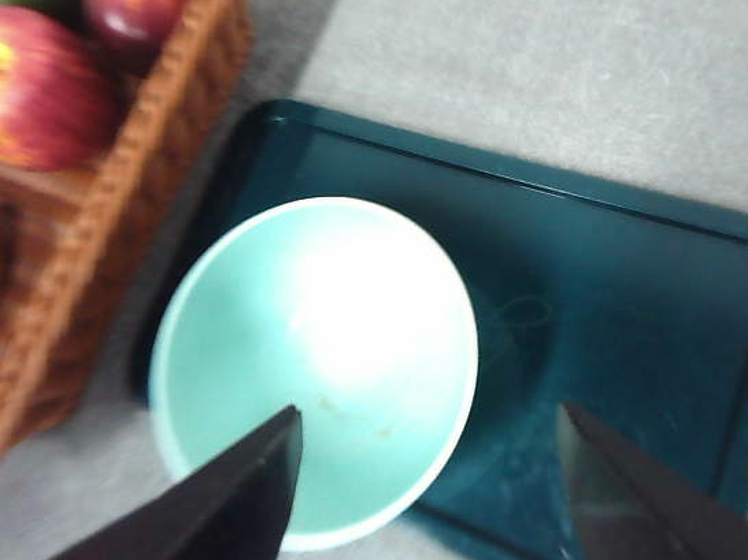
Along the tool axis, the bowl at (x=326, y=306) sits beyond the tool tip by 14.2 cm.
Moving straight along its axis, the tool tip reaches the level of the apple at (x=50, y=103) after 18.1 cm.
From the end effector fingertips to the wicker basket at (x=40, y=356) it is 19.4 cm.
To center the apple at (x=50, y=103) on the tool axis, the gripper moves 16.8 cm left and 4.4 cm up.
For alignment with the bowl at (x=326, y=306), the direction of travel is left.
